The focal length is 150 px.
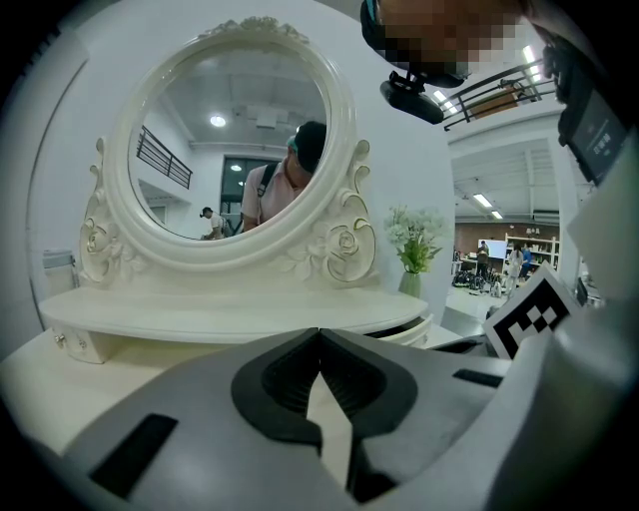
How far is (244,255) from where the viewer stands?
230 mm

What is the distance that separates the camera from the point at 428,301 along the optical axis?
1.758 ft

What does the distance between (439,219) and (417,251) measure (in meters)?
0.07

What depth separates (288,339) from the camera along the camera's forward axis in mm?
87

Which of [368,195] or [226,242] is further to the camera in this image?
[368,195]

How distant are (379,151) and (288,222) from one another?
1.101 ft

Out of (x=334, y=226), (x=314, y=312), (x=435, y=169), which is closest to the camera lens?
(x=314, y=312)

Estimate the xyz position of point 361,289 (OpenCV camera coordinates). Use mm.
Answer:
(93, 75, 316)

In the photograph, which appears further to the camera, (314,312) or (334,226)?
(334,226)

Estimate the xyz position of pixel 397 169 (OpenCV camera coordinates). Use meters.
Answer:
(0.233, -0.255, 0.382)

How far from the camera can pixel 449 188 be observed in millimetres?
534

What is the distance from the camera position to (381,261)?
413mm

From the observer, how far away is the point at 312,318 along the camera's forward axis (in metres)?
0.19

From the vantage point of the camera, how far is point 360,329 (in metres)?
0.17

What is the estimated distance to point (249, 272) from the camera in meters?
0.25

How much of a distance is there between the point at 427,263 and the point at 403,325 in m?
0.14

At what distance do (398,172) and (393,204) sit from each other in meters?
0.11

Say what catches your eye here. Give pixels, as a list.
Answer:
- oval mirror (235,150)
